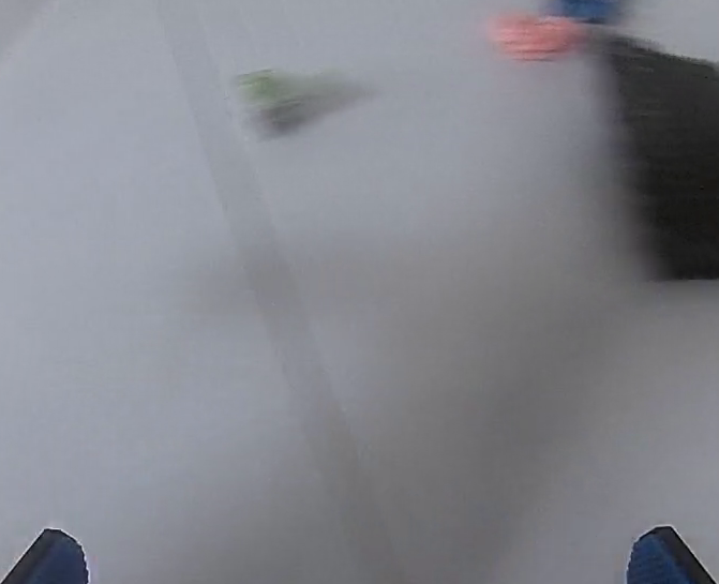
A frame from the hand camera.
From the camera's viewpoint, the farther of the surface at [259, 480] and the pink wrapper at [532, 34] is the pink wrapper at [532, 34].
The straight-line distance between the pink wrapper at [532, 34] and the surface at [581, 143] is 0.079 metres.
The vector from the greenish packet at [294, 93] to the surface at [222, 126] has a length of 0.045 metres.
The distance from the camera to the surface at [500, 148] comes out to 0.326 metres.
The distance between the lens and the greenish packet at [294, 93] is 0.367 metres.
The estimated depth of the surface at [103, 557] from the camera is 0.237 metres.
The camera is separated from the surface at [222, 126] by 0.360 metres.
